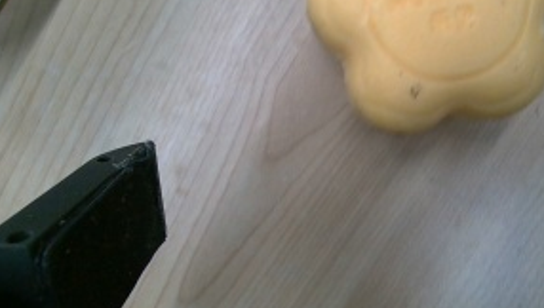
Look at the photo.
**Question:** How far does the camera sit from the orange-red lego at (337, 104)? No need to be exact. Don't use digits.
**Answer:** Orange-red lego not visible.

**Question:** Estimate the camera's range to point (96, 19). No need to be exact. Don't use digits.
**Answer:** Six inches.

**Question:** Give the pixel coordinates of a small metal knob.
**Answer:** No small metal knob in view.

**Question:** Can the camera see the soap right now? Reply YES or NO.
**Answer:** YES.

